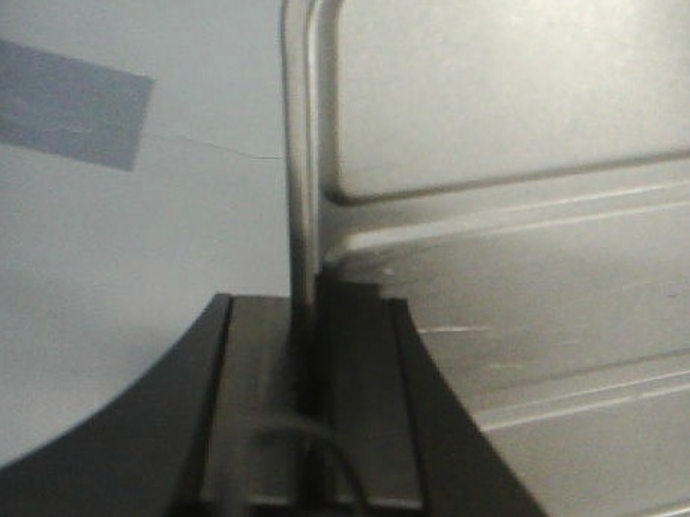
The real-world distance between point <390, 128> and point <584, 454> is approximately 3 inches.
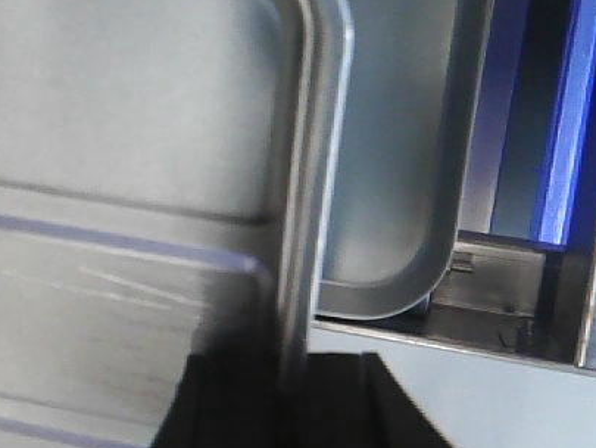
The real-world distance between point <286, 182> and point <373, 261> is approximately 6 inches.
